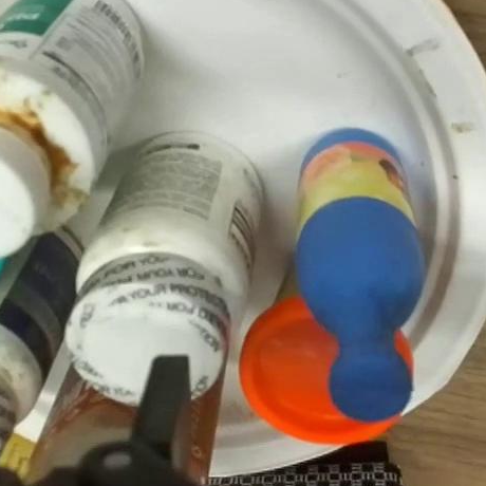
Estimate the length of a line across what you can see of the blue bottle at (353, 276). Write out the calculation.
Physical size: about 3.2 cm
Endpoints: (301, 289), (424, 259)
Apparent size = sqrt((424 - 301)^2 + (289 - 259)^2) = 127 px
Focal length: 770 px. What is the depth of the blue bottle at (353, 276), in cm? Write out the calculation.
Distance = focal length * physical size / apparent size = 770 * 3.2 / 127 = 19.4 cm
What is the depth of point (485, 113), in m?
0.217
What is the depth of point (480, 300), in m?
0.253
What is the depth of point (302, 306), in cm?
22.1
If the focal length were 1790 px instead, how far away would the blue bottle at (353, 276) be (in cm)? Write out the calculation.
Distance = focal length * physical size / apparent size = 1790 * 3.2 / 127 = 45.1 cm
